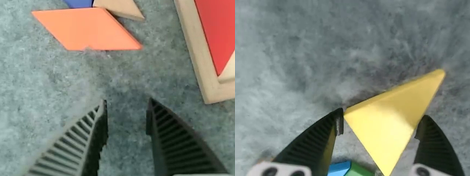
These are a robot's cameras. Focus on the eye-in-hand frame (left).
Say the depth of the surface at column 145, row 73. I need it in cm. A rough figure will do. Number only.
15
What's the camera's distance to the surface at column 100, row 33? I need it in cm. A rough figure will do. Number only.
15
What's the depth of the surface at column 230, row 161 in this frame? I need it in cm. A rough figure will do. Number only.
13
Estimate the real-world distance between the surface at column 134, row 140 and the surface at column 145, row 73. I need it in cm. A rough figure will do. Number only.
4
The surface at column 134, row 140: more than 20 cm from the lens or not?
No.
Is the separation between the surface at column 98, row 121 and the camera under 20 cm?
Yes.
